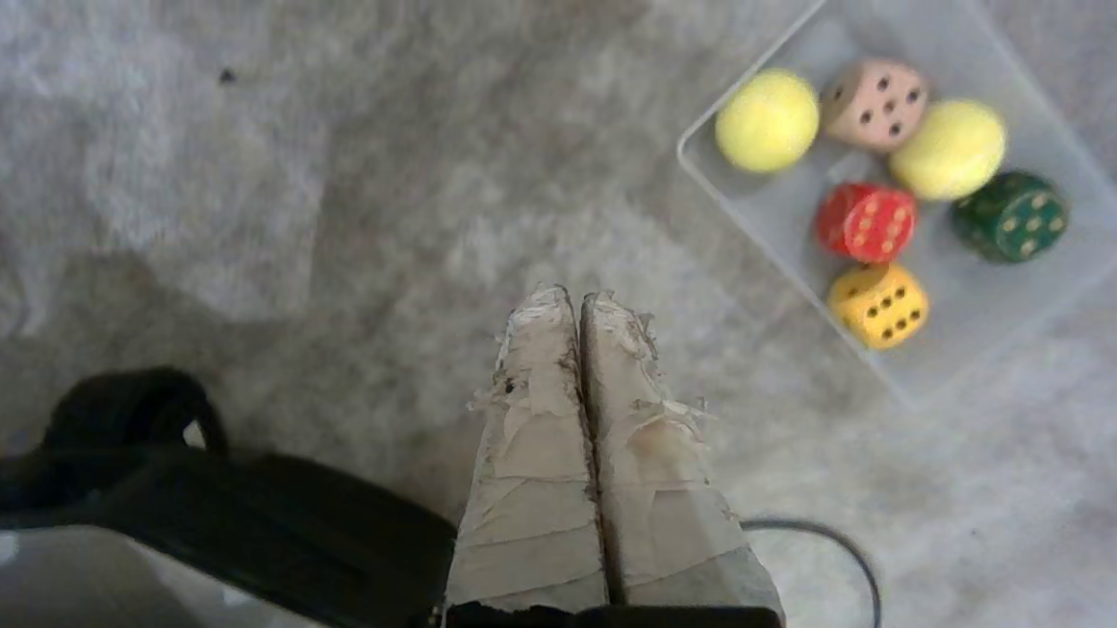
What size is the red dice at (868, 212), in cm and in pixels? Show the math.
True span ≈ 4.9 cm
Edges: (853, 258), (877, 186)
Span in the image = √((877 − 853)² + (258 − 186)²) = 76 px
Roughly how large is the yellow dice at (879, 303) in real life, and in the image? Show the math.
True span ≈ 6.2 cm
Edges: (853, 269), (906, 338)
Span in the image = √((906 − 853)² + (338 − 269)²) = 87 px
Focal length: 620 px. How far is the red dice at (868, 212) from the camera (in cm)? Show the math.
Distance = focal length × true span ÷ span in the image = 620 × 4.9 ÷ 76 = 40.0 cm
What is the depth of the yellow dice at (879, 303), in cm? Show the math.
Distance = focal length × true span ÷ span in the image = 620 × 6.2 ÷ 87 = 44.2 cm
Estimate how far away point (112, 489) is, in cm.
31.5
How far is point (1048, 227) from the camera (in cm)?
40.7
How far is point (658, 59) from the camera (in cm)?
43.1
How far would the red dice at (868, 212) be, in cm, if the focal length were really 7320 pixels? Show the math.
Distance = focal length × true span ÷ span in the image = 7320 × 4.9 ÷ 76 = 471.9 cm
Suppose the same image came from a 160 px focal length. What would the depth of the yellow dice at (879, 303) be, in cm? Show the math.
Distance = focal length × true span ÷ span in the image = 160 × 6.2 ÷ 87 = 11.4 cm
